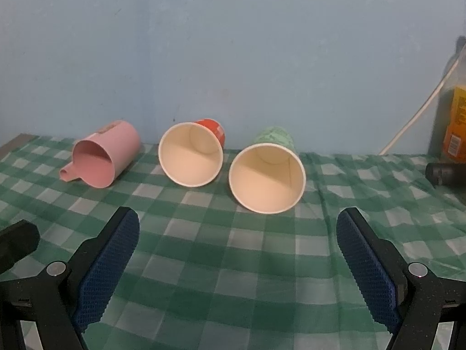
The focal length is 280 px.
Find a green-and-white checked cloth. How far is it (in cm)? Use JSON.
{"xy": [235, 313], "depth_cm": 19.3}
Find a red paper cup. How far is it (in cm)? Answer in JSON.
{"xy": [190, 150], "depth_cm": 39.9}
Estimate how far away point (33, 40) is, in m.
0.432
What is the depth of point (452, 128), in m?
0.376
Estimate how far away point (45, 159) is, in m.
0.413
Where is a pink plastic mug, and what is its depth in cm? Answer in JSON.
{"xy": [119, 140], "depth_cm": 36.3}
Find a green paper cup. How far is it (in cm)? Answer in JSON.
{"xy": [266, 173], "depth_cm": 35.5}
